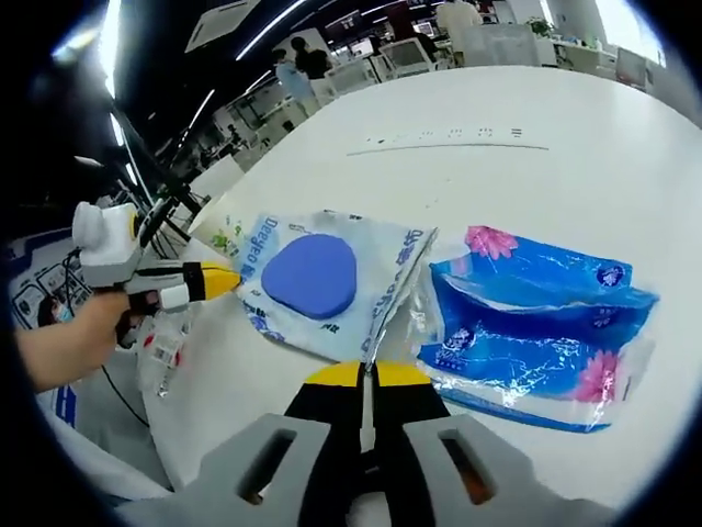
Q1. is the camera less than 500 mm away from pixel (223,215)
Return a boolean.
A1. True

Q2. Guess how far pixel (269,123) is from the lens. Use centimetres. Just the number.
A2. 371.6

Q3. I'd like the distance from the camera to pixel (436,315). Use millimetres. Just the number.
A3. 113

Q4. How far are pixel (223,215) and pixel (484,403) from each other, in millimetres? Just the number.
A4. 305

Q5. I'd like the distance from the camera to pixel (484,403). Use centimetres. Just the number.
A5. 8.7

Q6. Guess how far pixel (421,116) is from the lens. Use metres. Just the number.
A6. 0.330

